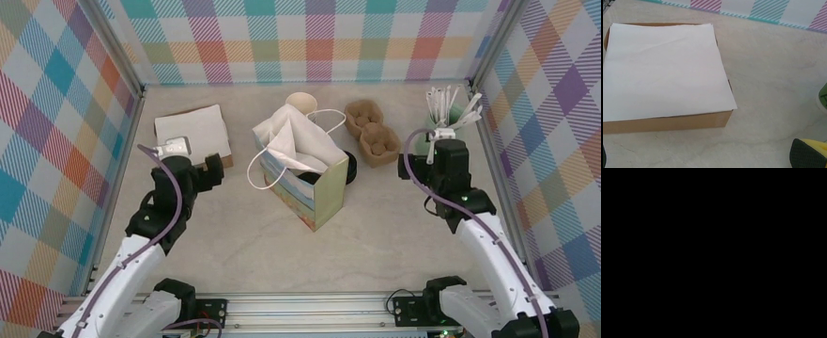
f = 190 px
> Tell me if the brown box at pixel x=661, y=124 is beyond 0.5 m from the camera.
No.
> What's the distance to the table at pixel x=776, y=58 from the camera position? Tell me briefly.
Around 0.453 m.
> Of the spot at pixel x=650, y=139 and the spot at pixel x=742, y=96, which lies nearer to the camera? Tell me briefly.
The closer one is the spot at pixel x=650, y=139.
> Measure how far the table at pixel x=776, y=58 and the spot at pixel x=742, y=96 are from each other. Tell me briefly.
Looks like 0.145 m.
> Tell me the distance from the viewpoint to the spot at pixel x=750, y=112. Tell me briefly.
Maybe 0.356 m.
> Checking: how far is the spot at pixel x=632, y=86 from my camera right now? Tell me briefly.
0.272 m from the camera.
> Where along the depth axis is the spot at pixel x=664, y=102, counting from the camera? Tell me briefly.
That's 0.267 m.
